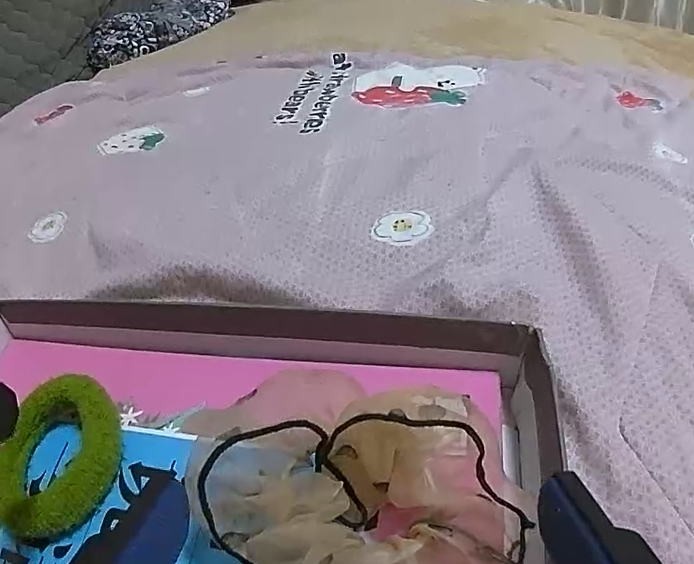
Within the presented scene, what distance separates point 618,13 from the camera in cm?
188.4

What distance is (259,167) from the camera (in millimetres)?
389

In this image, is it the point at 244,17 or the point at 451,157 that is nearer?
the point at 451,157

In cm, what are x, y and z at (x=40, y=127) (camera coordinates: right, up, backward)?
(-39.3, 20.9, -56.0)

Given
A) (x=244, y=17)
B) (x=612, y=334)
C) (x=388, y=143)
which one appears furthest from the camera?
(x=244, y=17)

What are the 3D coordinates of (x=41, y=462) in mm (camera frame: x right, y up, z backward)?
(-149, -82, -206)

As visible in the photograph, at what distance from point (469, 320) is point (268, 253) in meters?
0.13

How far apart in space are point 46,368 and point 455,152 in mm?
322

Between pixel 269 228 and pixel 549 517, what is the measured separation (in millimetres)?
253

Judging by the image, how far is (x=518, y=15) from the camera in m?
0.98

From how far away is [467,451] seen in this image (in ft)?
0.52

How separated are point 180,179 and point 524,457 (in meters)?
0.32

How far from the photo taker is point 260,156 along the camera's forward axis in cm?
40.6

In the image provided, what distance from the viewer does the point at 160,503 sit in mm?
98

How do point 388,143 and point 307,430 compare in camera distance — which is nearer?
point 307,430

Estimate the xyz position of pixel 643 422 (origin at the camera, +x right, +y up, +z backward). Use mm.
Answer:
(132, -60, -196)

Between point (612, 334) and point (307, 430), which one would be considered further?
point (612, 334)

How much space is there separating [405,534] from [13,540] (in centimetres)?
17.6

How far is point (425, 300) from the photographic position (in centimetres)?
25.9

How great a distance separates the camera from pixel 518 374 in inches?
8.48

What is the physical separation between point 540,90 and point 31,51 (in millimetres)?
894

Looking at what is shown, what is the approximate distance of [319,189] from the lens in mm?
353

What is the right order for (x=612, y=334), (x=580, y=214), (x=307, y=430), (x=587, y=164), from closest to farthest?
(x=307, y=430) → (x=612, y=334) → (x=580, y=214) → (x=587, y=164)
